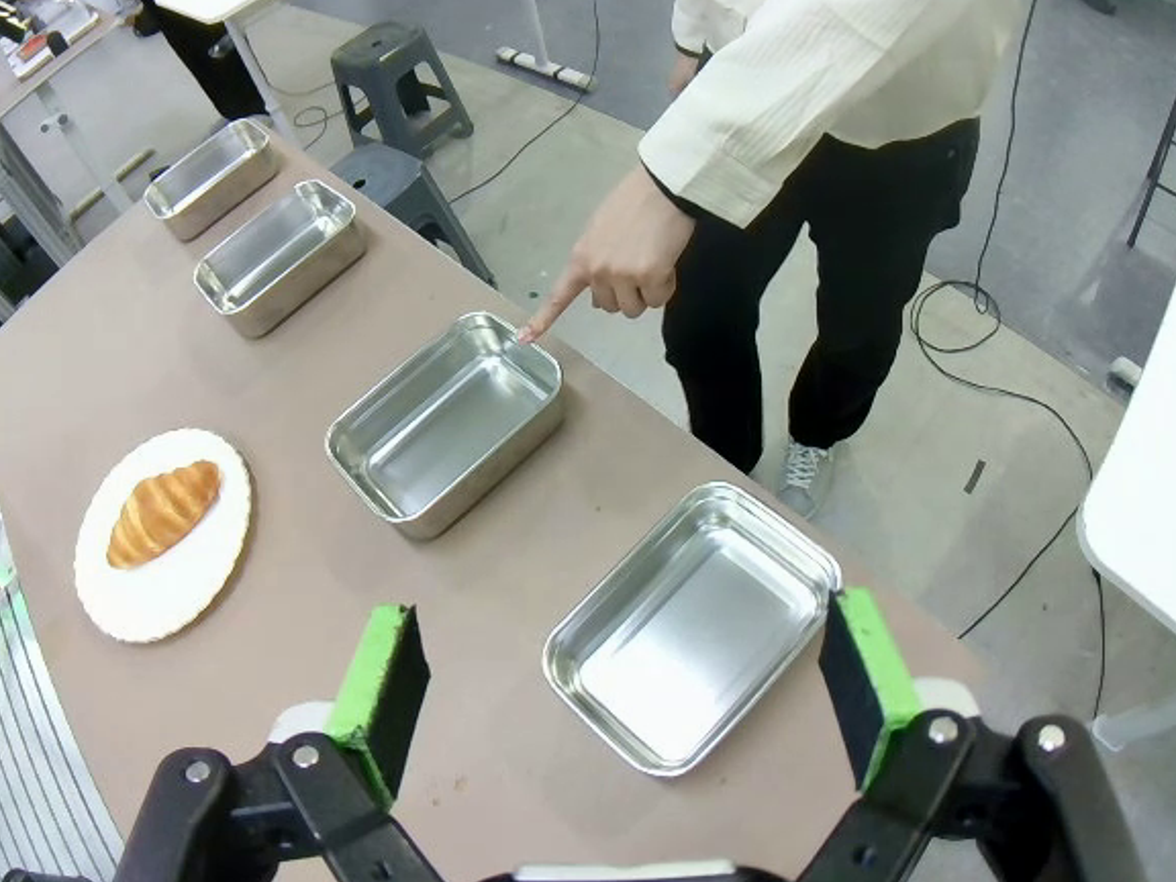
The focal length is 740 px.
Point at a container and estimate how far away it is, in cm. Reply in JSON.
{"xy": [450, 423], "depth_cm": 63.2}
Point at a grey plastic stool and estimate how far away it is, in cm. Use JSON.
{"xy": [376, 62], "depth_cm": 197.2}
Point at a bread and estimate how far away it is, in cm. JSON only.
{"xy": [164, 509], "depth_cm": 59.3}
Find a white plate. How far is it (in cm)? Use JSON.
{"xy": [141, 603], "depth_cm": 57.7}
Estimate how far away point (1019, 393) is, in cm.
151.1
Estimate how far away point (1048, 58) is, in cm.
219.3
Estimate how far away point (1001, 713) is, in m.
1.175
